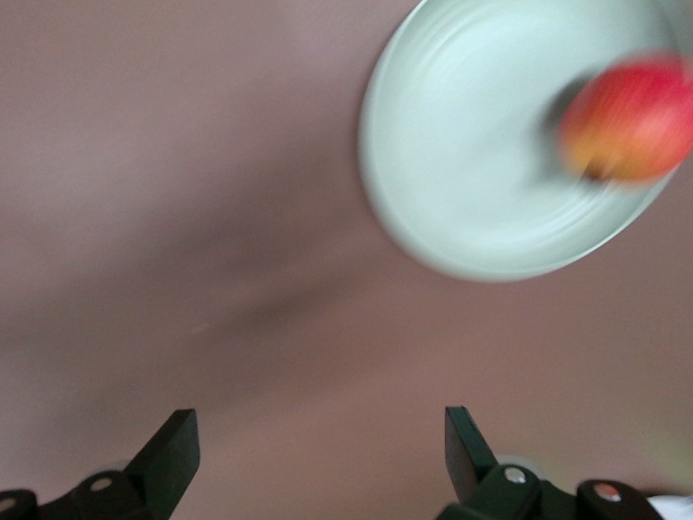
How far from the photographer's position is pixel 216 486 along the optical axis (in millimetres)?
481

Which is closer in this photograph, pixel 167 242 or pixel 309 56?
pixel 309 56

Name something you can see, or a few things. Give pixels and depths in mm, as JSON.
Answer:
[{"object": "fruit", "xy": [633, 119], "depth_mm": 252}, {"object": "plate", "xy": [475, 163], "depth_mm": 313}]

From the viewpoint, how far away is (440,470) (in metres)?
0.468

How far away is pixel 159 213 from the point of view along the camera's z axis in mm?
337

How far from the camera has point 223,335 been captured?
0.389 meters

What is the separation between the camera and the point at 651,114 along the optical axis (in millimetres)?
249

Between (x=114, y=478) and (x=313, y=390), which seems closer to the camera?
(x=114, y=478)

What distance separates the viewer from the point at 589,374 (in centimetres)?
40.9

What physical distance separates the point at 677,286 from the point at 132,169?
0.467 m

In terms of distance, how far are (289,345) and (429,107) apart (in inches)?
9.42

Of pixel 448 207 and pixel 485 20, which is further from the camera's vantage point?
pixel 448 207

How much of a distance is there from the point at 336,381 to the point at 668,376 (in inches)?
12.92

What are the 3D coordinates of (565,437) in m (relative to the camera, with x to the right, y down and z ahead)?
(0.233, 0.188, 0.446)

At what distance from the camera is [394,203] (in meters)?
0.320

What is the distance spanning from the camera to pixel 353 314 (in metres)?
0.379

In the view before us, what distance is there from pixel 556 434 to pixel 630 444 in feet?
0.282

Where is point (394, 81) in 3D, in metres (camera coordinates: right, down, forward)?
(0.031, -0.123, 0.285)
